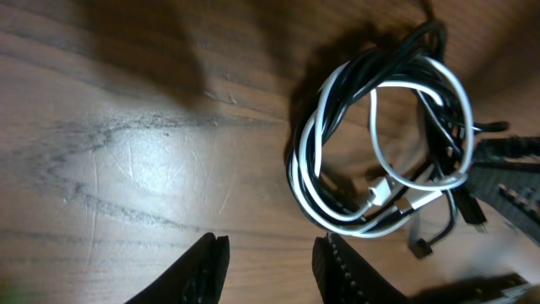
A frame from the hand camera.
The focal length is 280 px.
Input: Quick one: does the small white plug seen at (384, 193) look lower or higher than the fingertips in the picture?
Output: Higher
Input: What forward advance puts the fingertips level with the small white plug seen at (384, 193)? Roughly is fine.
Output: Approximately 8 cm
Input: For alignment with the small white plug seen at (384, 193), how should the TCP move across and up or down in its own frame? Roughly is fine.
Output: 8 cm right; 3 cm down
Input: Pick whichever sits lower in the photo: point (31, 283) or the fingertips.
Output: Point (31, 283)
